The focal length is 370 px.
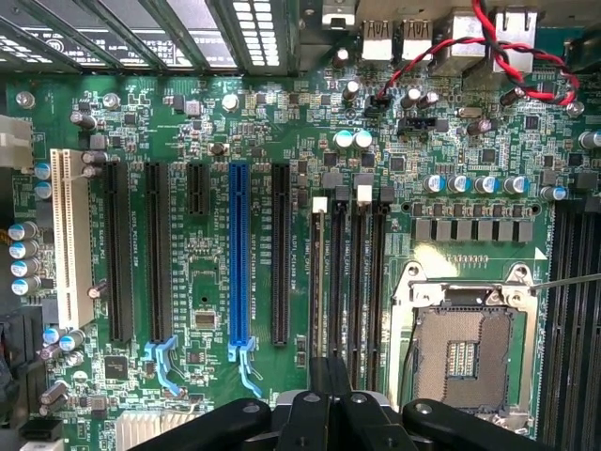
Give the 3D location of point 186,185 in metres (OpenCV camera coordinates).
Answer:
(-0.057, -0.022, 0.187)

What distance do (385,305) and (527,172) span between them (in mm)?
99

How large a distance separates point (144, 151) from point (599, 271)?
0.789 ft

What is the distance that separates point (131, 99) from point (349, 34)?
0.363ft

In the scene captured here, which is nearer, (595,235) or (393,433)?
(393,433)

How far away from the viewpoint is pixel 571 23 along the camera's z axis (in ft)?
0.53

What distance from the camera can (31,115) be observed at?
182 mm

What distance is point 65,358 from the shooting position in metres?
0.20

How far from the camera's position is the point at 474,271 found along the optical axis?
0.19 m

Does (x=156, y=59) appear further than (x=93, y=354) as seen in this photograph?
No

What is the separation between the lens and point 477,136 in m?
0.18

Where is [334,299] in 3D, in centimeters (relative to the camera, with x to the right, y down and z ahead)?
(1.8, 3.6, 19.1)

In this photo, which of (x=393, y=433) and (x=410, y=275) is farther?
(x=410, y=275)

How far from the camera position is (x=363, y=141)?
0.18 meters

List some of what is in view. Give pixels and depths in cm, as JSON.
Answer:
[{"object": "thin strip", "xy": [316, 282], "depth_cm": 19.0}, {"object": "open processor socket", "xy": [465, 357], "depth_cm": 19.5}]

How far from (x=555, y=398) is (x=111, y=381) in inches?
9.39

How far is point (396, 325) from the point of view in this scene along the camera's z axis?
0.633 ft

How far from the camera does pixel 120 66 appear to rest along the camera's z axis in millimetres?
174
